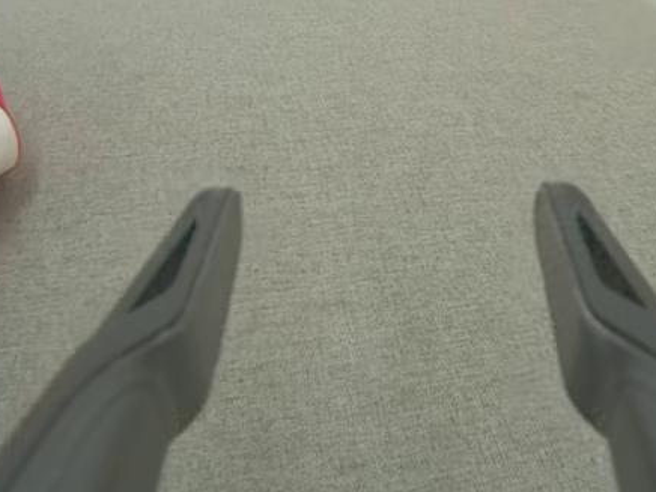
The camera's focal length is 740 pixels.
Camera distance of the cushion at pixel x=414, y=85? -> About 35.0 centimeters from the camera.
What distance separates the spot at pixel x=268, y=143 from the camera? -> Roughly 30.9 centimeters from the viewpoint.
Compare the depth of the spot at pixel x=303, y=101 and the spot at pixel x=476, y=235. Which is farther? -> It's the spot at pixel x=303, y=101.
